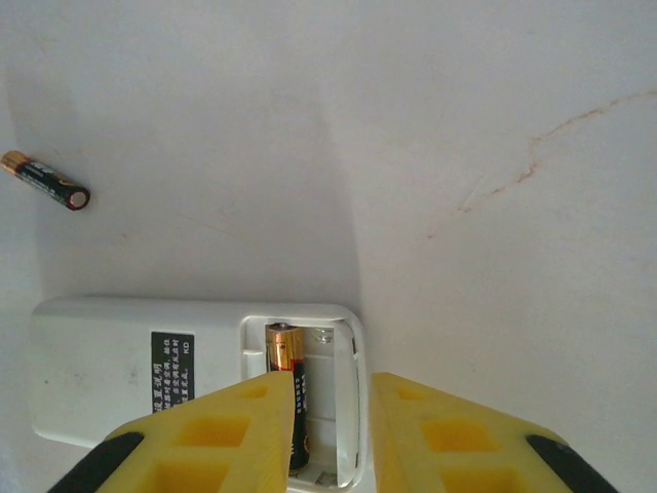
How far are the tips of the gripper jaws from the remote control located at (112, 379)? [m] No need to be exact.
0.09
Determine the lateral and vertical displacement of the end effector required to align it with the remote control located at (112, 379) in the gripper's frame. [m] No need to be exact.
left by 0.07; down by 0.03
